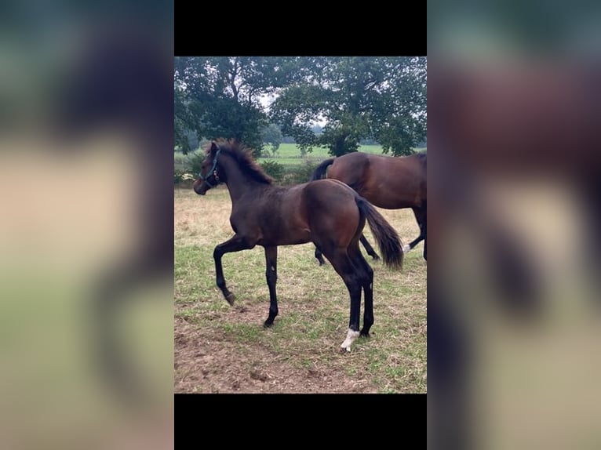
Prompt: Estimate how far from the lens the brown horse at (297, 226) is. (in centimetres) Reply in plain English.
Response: From where the picture was taken, the brown horse at (297, 226) is about 414.4 centimetres away.

